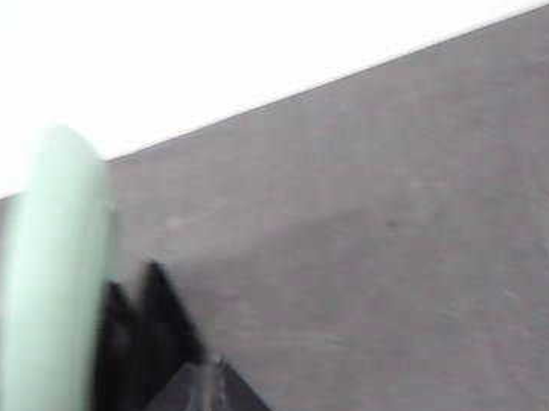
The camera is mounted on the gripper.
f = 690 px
Depth check: is the spot at pixel (8, 2) in front of the spot at pixel (523, 379) from the camera's point of view?

No

Tell me the distance from the viewpoint to the spot at pixel (321, 152). In cm, please.

62.8 cm

What's the depth of the spot at pixel (54, 303) in this frame? In cm, please.

27.6 cm

Now find how far the spot at pixel (6, 293) is from the spot at pixel (244, 58). In cm, please.

51.5 cm

How far is it from the spot at pixel (8, 2) over to the spot at pixel (54, 303)? In cm, please.

51.1 cm

The spot at pixel (6, 293) and the spot at pixel (244, 58): which is further from the camera?

The spot at pixel (244, 58)

Does the spot at pixel (311, 168) sit beyond the 44 cm mark from the camera?

Yes

